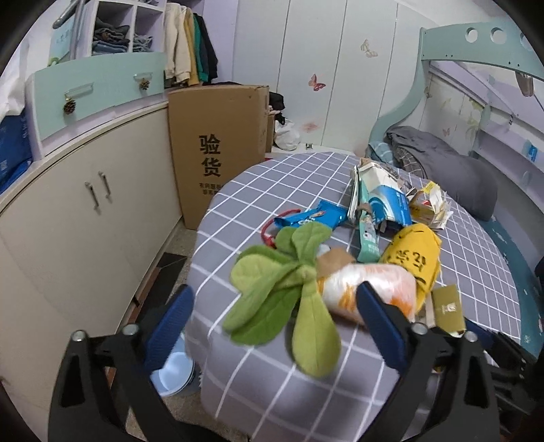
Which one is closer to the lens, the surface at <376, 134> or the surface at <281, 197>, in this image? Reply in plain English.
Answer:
The closer one is the surface at <281, 197>.
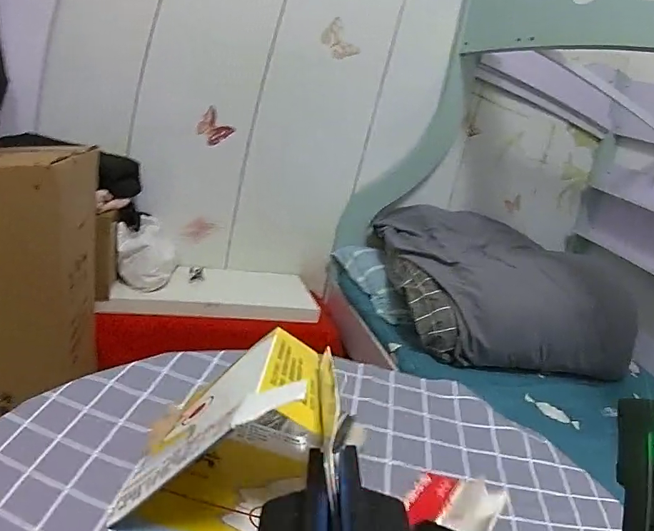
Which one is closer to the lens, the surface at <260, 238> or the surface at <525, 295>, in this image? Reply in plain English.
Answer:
The closer one is the surface at <525, 295>.
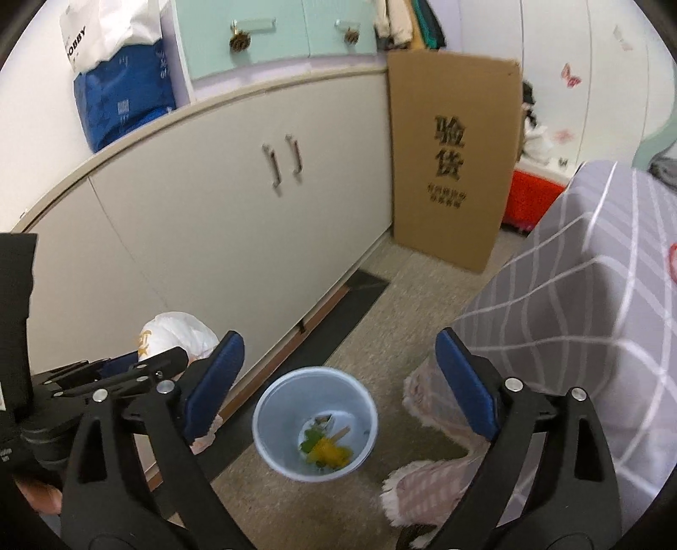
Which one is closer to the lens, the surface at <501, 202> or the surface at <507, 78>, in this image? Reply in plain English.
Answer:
The closer one is the surface at <507, 78>.
